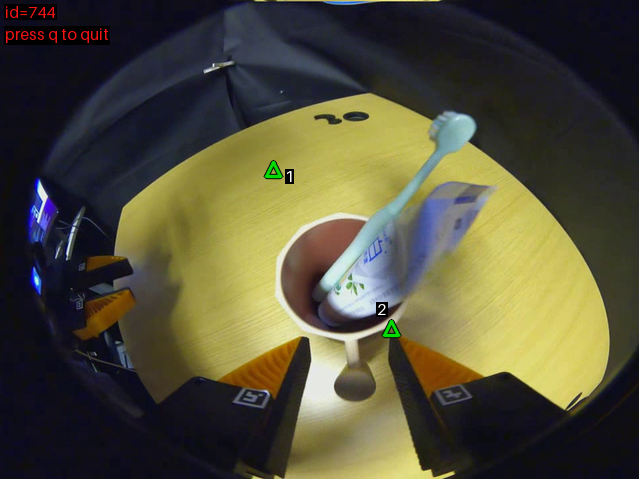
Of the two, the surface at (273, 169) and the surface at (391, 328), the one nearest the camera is the surface at (391, 328).
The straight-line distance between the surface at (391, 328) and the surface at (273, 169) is 31.9 cm.
